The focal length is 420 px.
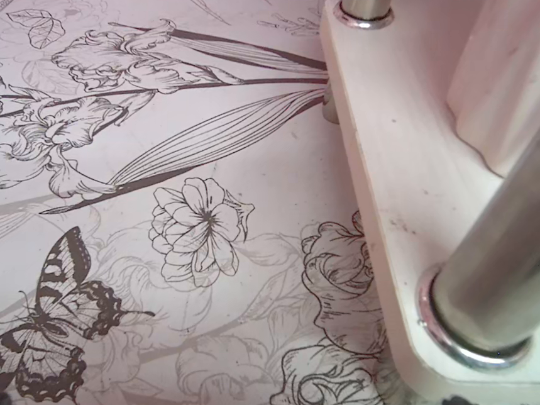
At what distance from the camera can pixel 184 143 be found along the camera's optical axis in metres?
0.26

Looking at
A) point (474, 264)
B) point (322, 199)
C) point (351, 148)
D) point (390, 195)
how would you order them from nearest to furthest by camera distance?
point (474, 264) < point (390, 195) < point (351, 148) < point (322, 199)

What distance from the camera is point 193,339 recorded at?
0.19m

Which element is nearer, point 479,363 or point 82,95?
point 479,363

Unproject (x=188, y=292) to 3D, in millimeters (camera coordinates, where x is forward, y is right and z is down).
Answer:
(201, -40, 39)

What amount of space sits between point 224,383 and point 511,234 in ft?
0.41

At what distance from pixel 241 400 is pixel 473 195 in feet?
0.38

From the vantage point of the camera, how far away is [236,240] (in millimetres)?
219

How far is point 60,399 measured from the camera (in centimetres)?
16.8

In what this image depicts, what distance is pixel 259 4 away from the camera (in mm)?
366

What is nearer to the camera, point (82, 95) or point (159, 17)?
point (82, 95)

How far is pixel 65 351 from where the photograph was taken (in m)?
0.18

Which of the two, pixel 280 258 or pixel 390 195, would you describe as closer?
pixel 390 195

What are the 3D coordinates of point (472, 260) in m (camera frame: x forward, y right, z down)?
(0.111, 0.049, 0.013)

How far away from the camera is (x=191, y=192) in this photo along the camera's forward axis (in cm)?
23.6

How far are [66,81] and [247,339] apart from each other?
0.722 feet

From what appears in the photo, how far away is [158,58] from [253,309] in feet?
0.67

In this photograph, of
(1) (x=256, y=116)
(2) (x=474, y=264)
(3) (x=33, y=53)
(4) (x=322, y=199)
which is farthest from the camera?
(3) (x=33, y=53)

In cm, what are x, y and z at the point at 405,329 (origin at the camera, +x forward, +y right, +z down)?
(12.7, 3.7, 3.3)

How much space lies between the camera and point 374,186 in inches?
6.24

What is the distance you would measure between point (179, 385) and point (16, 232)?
118mm

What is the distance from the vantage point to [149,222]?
0.22 meters

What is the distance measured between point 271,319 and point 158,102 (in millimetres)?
162
